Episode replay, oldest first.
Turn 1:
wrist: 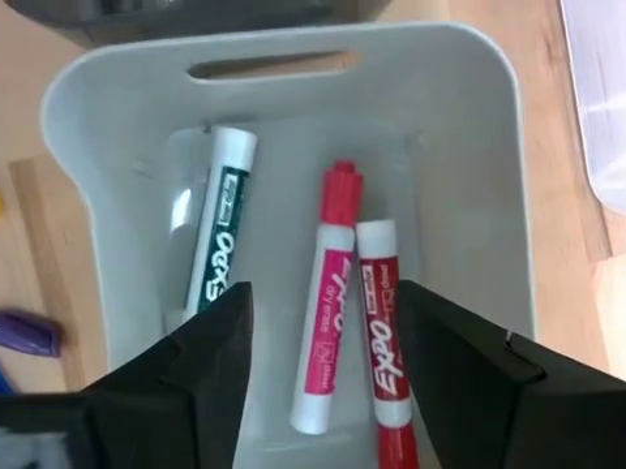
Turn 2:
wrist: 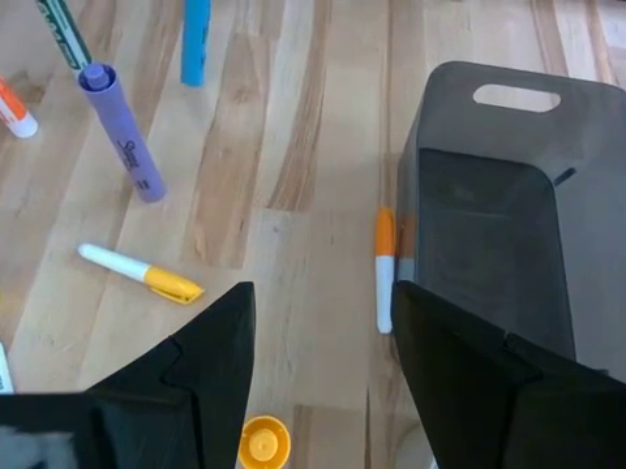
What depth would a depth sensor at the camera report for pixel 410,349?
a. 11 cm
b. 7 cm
a.
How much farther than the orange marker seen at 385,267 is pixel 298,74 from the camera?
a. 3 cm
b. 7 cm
b.
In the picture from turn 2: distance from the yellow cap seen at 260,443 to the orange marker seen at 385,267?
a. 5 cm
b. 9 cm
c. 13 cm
c.
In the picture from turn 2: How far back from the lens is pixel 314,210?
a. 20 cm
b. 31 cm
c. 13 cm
b.
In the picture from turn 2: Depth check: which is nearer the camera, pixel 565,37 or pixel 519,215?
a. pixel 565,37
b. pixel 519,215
b.
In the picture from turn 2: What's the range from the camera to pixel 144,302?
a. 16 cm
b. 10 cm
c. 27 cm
c.
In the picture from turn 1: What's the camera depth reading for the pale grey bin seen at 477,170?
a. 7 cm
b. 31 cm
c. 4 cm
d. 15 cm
d.
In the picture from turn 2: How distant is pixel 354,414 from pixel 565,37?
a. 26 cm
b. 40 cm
b.
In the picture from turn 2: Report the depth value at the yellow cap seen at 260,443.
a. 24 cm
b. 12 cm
a.
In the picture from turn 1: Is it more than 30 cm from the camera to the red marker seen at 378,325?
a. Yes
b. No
b.
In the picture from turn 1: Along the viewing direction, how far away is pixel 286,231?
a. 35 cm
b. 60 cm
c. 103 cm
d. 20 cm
d.
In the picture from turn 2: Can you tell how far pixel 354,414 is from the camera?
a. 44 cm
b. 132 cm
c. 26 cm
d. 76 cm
c.
